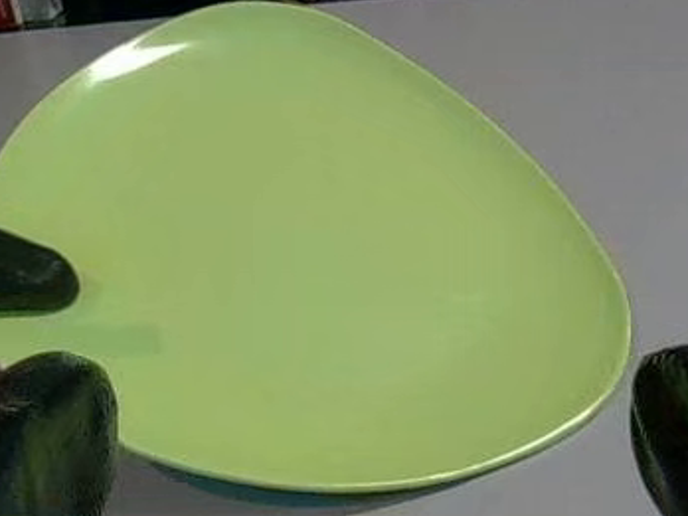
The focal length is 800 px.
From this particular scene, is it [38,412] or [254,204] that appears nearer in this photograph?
[38,412]

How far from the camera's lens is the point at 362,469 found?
0.219 m

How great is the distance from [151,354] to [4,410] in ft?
0.544

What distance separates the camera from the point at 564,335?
266 millimetres

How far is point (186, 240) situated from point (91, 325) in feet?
0.152

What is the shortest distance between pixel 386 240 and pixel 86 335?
110 millimetres

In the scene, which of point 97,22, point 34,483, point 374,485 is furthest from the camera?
point 97,22

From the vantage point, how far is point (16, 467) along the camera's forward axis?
69 mm

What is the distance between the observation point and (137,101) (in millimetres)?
302

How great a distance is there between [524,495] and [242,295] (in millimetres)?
107

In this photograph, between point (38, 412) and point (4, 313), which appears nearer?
point (38, 412)

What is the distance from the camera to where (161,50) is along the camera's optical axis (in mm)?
319

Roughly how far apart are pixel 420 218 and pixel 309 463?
11.2cm

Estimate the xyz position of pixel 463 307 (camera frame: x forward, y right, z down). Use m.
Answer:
(0.269, 0.040, 0.017)

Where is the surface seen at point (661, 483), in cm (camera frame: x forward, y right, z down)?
(9.6, 3.8, 2.7)

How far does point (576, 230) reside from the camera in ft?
0.992

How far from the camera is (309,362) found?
0.797ft

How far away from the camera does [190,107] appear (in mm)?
308

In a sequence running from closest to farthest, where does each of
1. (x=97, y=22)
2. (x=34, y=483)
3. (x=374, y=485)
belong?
(x=34, y=483) → (x=374, y=485) → (x=97, y=22)

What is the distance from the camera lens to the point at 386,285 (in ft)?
0.894

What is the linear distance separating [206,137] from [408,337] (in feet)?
0.364

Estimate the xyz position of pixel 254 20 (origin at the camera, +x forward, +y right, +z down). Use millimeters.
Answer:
(339, -38, -99)

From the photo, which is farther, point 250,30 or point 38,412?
point 250,30
